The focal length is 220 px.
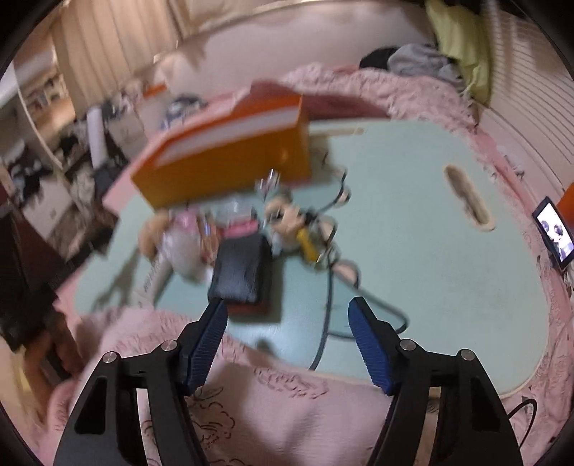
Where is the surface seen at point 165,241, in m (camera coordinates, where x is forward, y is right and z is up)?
(0.175, -0.109, 0.002)

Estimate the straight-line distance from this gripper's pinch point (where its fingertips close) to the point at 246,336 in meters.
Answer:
0.042

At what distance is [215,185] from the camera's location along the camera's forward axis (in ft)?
0.821

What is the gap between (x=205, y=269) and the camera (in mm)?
189

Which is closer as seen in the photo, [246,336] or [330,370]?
[330,370]

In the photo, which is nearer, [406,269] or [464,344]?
[464,344]

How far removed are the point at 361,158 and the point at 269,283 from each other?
0.618 feet

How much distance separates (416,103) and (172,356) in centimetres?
84.8

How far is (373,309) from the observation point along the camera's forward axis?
0.133m

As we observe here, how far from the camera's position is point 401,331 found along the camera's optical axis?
11.9cm

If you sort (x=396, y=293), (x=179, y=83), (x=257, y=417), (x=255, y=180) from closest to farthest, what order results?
(x=257, y=417) < (x=396, y=293) < (x=255, y=180) < (x=179, y=83)

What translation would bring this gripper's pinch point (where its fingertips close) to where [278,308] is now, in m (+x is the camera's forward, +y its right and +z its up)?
(0.022, -0.007, -0.009)

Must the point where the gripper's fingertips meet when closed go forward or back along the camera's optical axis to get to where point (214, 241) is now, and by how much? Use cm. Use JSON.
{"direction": "forward", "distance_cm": 6.1}

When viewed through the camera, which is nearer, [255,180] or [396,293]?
[396,293]

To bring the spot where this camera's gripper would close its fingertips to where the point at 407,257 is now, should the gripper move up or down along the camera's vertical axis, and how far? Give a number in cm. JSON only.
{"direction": "up", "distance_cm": 2.6}

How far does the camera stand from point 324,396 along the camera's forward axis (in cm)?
8.9

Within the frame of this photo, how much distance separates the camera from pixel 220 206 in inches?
9.71

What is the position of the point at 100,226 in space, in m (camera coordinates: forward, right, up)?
(0.183, -0.211, 0.019)

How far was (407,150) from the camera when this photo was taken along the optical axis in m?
0.238

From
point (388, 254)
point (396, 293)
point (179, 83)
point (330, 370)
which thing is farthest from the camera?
point (179, 83)

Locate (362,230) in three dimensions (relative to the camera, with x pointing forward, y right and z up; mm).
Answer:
(177, 63, 11)

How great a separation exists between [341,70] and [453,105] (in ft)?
2.284

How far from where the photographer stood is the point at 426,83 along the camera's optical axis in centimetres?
60.4

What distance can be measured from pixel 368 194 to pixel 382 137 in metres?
0.134

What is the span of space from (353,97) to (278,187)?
34.0cm

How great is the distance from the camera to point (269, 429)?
76 millimetres

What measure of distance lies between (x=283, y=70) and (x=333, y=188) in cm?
135.3
